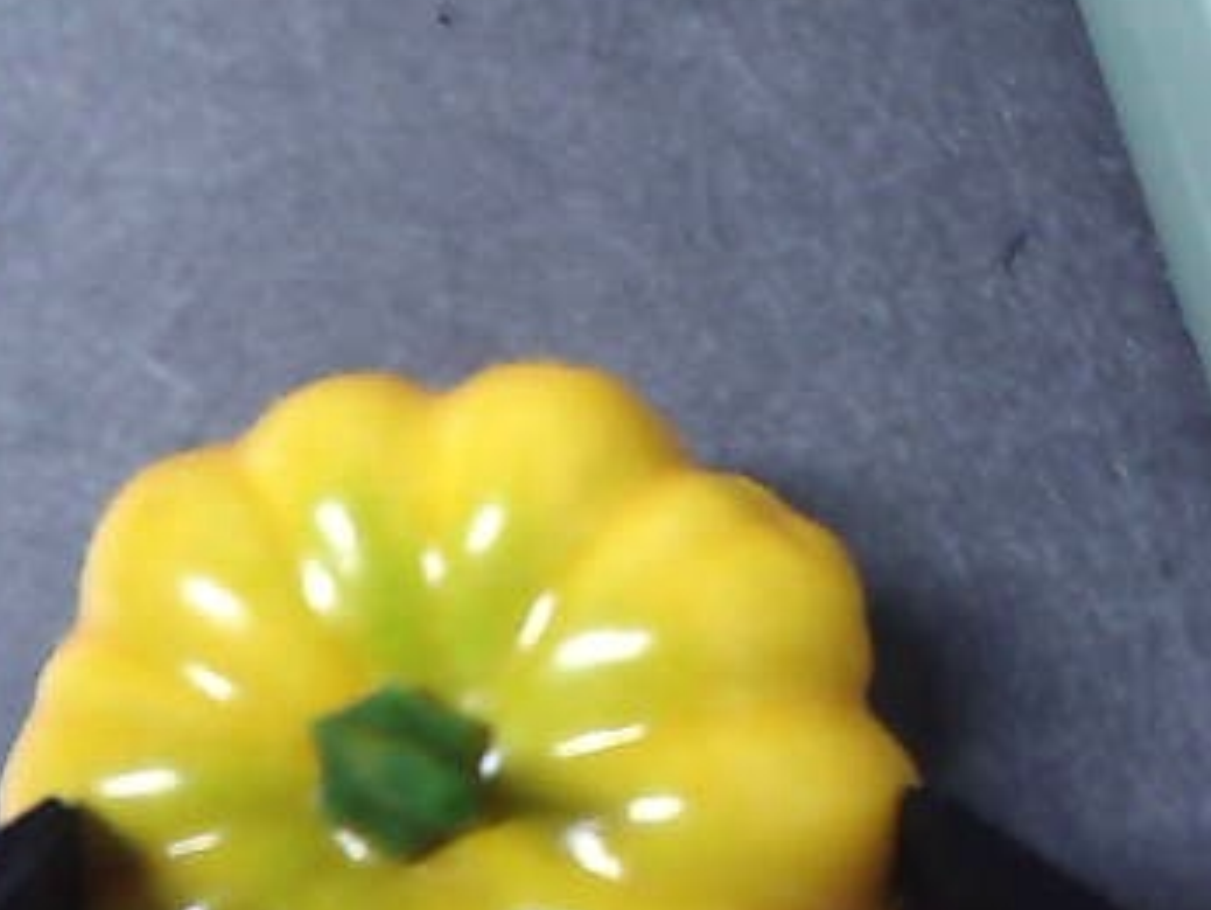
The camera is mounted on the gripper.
The green stem — how wide is it in reality? -> roughly 0.5 inches
